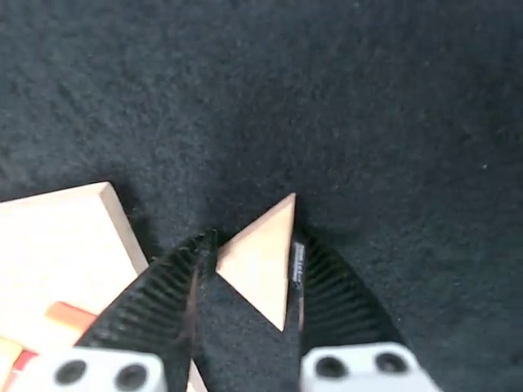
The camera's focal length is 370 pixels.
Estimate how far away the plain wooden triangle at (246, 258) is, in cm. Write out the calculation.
Physical span ≈ 2.1 cm
Edges: (220, 256), (288, 262)
Apparent span = √((288 - 220)² + (262 - 256)²) = 68 px
Distance from the camera = focal length × physical span / apparent span = 370 × 2.1 / 68 = 11.4 cm
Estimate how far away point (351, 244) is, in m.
0.114
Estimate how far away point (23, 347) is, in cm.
13.8
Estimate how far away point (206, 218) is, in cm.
11.1
